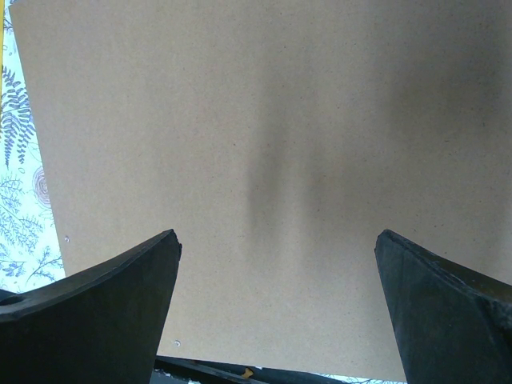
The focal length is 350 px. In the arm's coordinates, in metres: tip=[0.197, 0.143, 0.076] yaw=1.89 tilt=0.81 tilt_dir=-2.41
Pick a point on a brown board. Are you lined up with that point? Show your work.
Brown board: at (276, 127)
Spot straight below the gripper: (321, 210)
Error right in the picture ≈ -0.030 m
Error up in the picture ≈ 0.050 m
Picture right, in the arm's axes = (cos(yaw), sin(yaw)) = (cos(1.89), sin(1.89)) = (-0.314, 0.949)
Picture up, in the arm's axes = (-sin(yaw), cos(yaw)) = (-0.949, -0.314)
Move = error right × picture right + error up × picture up = -0.030 × (-0.314, 0.949) + 0.050 × (-0.949, -0.314) = (-0.038, -0.044) m
Goal = tip + move = (0.197, 0.143) + (-0.038, -0.044) = (0.159, 0.099) m
Distance to move = √((-0.038)² + (-0.044)²) = 0.058 m
Lined up (within 0.02 m)? 0.058 ≥ 0.02, so no
